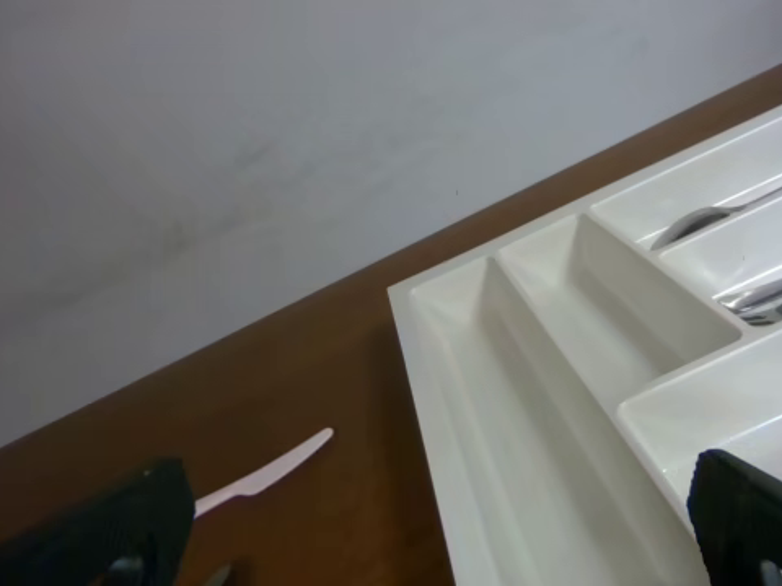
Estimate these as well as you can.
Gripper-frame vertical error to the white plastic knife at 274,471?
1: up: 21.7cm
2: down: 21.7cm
2: down: 21.7cm
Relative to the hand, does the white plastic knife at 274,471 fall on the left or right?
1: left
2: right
1: left
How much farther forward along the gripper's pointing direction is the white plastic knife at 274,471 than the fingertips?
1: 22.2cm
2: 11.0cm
1: 22.2cm
